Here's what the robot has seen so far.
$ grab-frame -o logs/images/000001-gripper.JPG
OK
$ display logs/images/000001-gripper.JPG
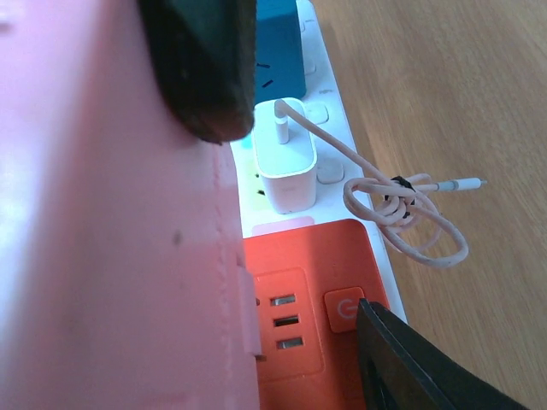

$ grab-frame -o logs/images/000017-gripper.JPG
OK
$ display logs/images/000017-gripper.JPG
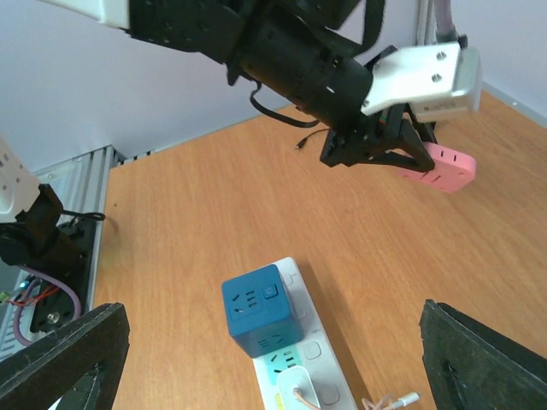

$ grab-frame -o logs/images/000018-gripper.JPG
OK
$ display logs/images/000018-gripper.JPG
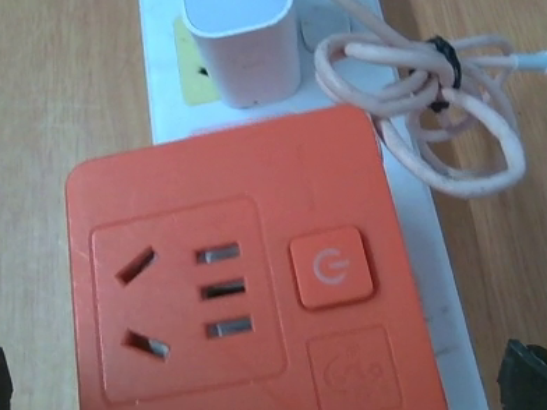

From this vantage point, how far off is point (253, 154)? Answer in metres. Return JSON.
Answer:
{"value_m": 0.099}
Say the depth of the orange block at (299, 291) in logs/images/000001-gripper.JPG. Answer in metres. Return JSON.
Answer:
{"value_m": 0.105}
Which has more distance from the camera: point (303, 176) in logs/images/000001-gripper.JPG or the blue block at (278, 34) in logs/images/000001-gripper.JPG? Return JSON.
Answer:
{"value": "blue block at (278, 34) in logs/images/000001-gripper.JPG"}
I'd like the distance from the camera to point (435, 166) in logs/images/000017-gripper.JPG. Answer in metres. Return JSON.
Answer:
{"value_m": 0.319}
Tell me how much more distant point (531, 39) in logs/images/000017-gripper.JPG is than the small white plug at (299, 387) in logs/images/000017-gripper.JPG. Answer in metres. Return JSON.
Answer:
{"value_m": 0.236}
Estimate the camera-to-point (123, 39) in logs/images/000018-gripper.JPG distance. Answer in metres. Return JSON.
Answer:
{"value_m": 0.212}
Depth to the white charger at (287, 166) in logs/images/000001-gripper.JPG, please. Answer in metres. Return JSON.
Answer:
{"value_m": 0.147}
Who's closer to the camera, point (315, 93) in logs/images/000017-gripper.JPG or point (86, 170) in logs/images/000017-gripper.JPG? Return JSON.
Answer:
{"value": "point (315, 93) in logs/images/000017-gripper.JPG"}
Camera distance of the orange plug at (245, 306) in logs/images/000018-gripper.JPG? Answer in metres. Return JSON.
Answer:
{"value_m": 0.091}
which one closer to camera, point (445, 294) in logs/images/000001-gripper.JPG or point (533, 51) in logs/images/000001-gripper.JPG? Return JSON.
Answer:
{"value": "point (445, 294) in logs/images/000001-gripper.JPG"}
